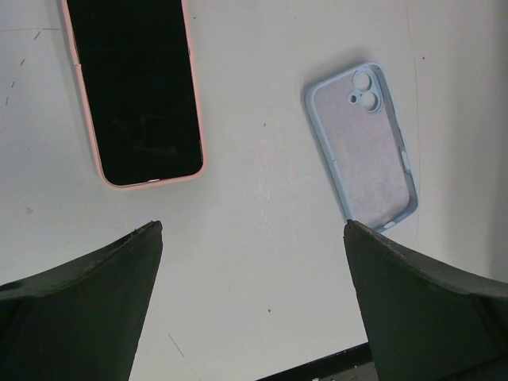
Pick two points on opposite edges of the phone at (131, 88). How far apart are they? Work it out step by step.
Real span ≈ 7.4 cm
Edges: (81, 95), (195, 81)
Apparent span = √((195 - 81)² + (95 - 81)²) = 115 px
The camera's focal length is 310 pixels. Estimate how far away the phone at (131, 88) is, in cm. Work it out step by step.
Distance = focal length × real span / apparent span = 310 × 7.4 / 115 = 19.9 cm
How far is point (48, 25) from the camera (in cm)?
19.5
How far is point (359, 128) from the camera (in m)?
0.277
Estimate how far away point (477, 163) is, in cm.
33.1
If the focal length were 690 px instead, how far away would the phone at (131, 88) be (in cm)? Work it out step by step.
Distance = focal length × real span / apparent span = 690 × 7.4 / 115 = 44.4 cm
